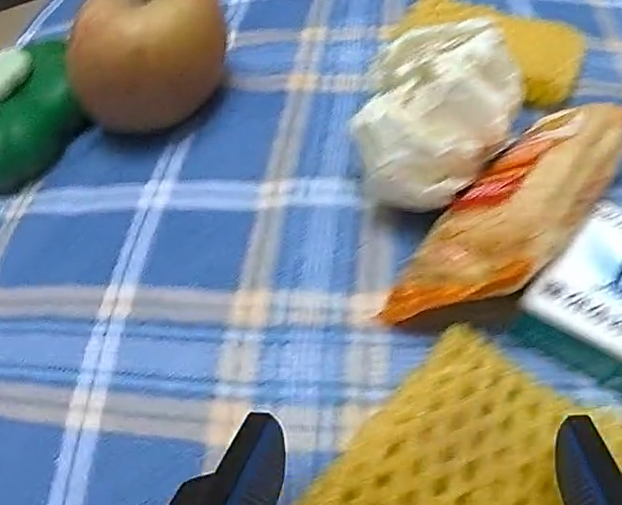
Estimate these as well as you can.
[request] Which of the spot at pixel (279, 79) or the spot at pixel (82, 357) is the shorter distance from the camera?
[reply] spot at pixel (82, 357)
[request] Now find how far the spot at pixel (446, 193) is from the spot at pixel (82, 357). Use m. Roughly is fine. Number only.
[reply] 0.13
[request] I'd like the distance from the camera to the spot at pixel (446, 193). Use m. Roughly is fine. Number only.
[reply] 0.17
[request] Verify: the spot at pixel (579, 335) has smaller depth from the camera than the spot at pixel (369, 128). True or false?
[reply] true
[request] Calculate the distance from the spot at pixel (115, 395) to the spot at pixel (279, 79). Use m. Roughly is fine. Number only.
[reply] 0.15
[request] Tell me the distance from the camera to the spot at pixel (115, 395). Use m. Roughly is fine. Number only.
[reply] 0.16
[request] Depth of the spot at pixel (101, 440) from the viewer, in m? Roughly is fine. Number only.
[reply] 0.16
